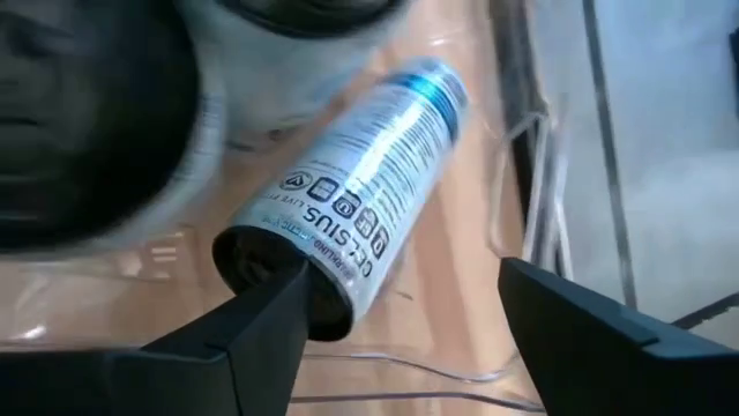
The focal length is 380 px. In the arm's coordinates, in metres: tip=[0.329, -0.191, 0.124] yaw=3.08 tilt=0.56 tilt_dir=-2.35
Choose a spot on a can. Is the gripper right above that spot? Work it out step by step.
Can: at (331, 215)
Spot straight below the gripper: (311, 248)
Error right in the picture ≈ -0.020 m (measured parallel to the ground, though from here the point appears right of the landing spot)
Error up in the picture ≈ 0.017 m
Picture right, in the arm's axes = (cos(yaw), sin(yaw)) = (cos(3.08), sin(3.08)) = (-0.998, 0.062)
Picture up, in the arm's axes = (-sin(yaw), cos(yaw)) = (-0.062, -0.998)
Move = error right × picture right + error up × picture up = -0.020 × (-0.998, 0.062) + 0.017 × (-0.062, -0.998) = (0.019, -0.018) m
New position = tip + move = (0.329, -0.191) + (0.019, -0.018) = (0.348, -0.209) m
Distance to move = √(0.019² + (-0.018)²) = 0.026 m
Lined up (within 0.02 m)? 0.026 ≥ 0.02, so no
